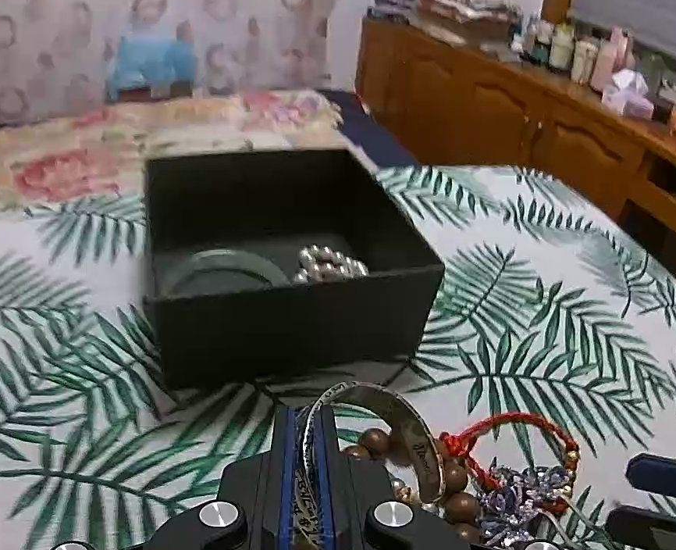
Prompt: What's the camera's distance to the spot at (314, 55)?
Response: Roughly 2056 mm from the viewpoint.

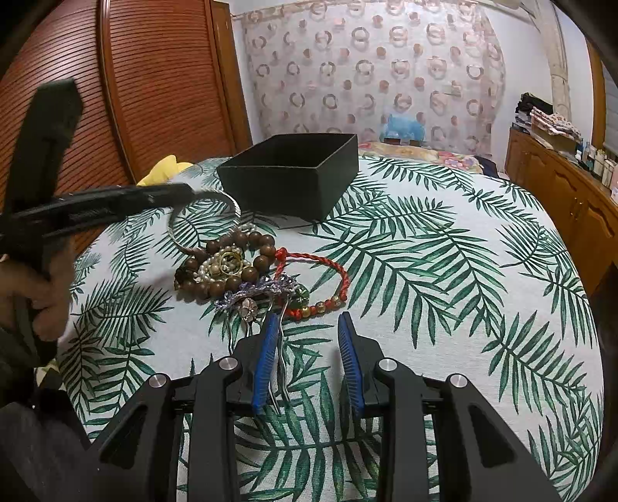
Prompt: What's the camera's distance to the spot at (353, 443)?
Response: Roughly 90 mm from the viewpoint.

